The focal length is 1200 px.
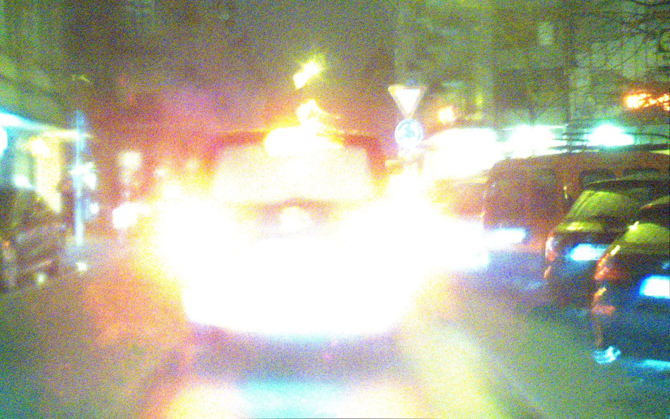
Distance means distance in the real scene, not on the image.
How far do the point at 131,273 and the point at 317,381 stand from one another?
36.0 feet

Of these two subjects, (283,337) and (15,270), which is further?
(15,270)

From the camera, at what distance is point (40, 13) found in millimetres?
34429

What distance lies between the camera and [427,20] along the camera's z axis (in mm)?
26280

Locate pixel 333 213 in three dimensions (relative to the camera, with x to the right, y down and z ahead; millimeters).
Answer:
(4, 65, 9876)

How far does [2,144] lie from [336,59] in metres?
9.19

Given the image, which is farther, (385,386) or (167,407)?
(385,386)

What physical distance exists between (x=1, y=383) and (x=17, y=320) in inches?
167

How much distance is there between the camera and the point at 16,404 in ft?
26.9

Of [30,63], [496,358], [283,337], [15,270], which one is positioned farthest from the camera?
[30,63]

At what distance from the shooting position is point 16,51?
31856mm

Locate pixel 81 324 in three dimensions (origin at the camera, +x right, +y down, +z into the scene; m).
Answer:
(-2.66, 1.25, 12.64)

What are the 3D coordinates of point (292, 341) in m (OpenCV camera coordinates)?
(-0.33, 1.11, 9.82)

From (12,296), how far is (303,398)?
26.4 feet

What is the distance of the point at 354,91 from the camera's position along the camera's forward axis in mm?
26511

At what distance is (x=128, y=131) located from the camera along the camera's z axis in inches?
2362

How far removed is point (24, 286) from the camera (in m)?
16.3

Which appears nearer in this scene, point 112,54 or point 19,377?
point 19,377

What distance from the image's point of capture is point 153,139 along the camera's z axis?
202 feet

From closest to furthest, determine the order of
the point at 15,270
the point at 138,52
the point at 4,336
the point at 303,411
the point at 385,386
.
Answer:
the point at 303,411
the point at 385,386
the point at 4,336
the point at 15,270
the point at 138,52

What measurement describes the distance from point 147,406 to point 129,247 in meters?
21.1

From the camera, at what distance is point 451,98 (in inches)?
1041

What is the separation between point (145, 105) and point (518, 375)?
52267 mm
